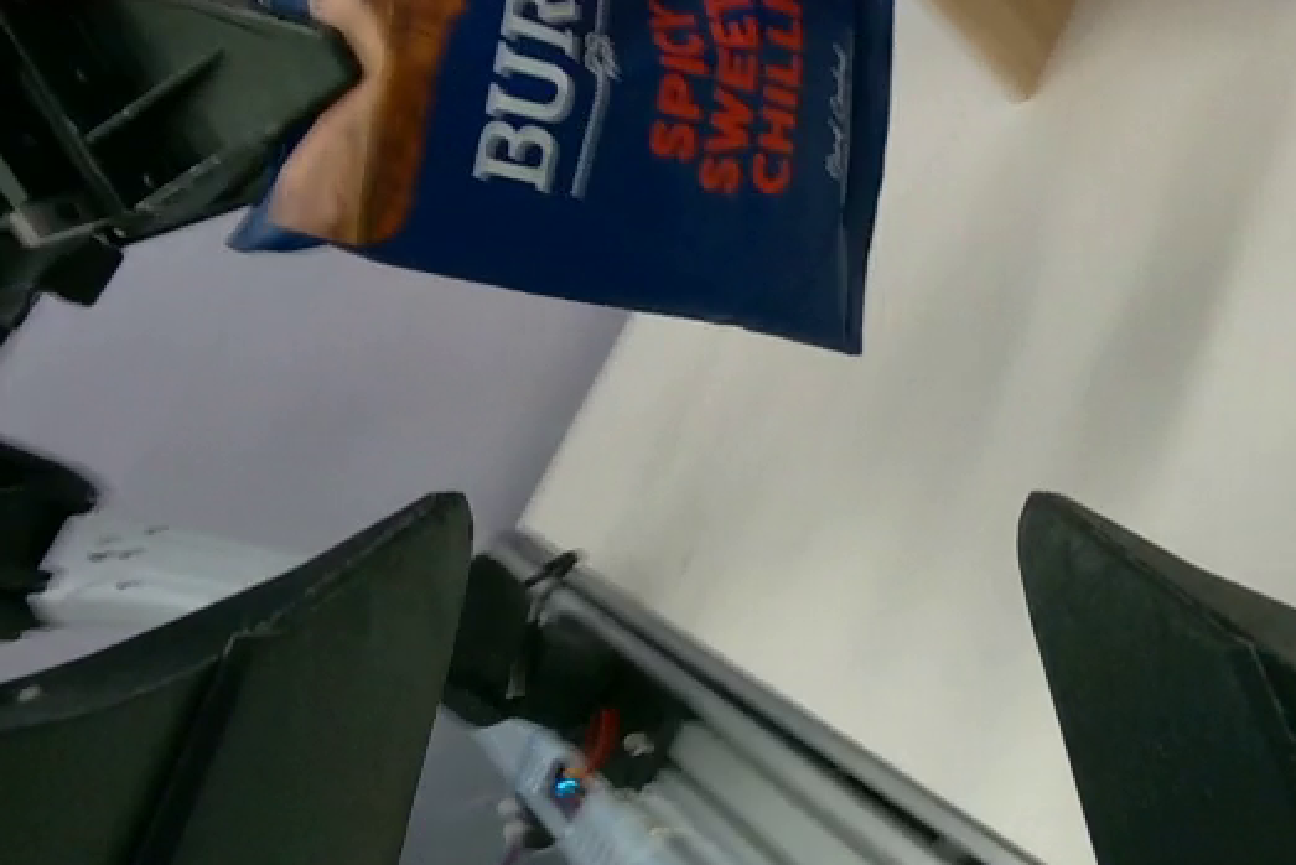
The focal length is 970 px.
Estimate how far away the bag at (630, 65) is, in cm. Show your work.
True span ~ 17.1 cm
Endpoints: (269, 4), (885, 108)
Span in pixels = sqrt((885 - 269)**2 + (108 - 4)**2) = 625 px
Distance from the camera = focal length * true span / span in pixels = 970 * 17.1 / 625 = 26.5 cm
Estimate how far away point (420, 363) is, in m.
0.881
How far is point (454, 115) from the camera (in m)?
0.231
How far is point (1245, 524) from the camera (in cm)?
39.0
